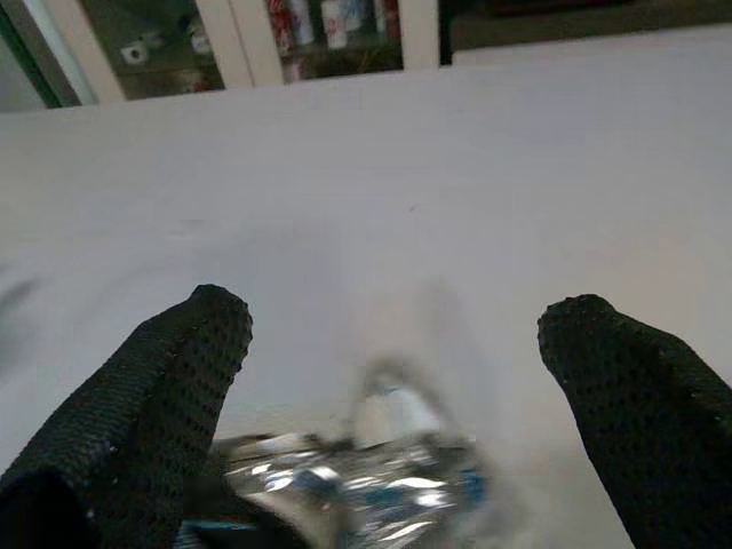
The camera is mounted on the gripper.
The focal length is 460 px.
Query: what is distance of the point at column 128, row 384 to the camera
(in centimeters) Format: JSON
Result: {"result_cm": 6.3}
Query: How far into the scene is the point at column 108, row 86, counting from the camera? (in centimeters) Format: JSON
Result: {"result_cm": 88.2}
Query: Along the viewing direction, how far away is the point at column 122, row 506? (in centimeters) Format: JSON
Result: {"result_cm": 5.8}
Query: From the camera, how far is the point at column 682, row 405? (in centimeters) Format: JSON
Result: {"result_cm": 6.2}
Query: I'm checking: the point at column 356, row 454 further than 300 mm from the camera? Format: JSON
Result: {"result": false}
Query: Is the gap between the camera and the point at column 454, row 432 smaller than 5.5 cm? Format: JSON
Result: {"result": false}
